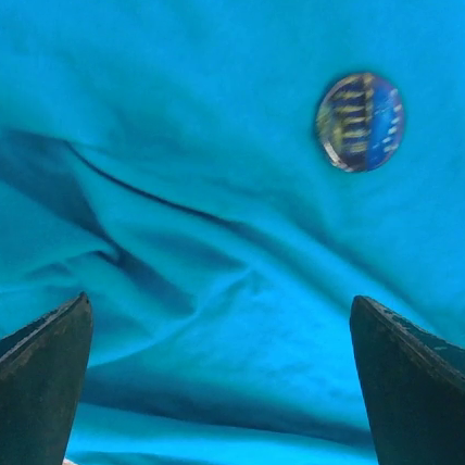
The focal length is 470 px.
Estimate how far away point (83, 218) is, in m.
0.193
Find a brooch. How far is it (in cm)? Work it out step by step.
Pixel: (360, 122)
Edges: (359, 72), (359, 172)
Size in pixels = 172 − 72 = 100 px
Actual size ≈ 4.4 cm
Distance = focal length × actual size ÷ size in pixels = 470 × 4.4 ÷ 100 = 20.7 cm
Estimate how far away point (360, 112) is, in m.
0.211
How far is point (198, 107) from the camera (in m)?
0.193
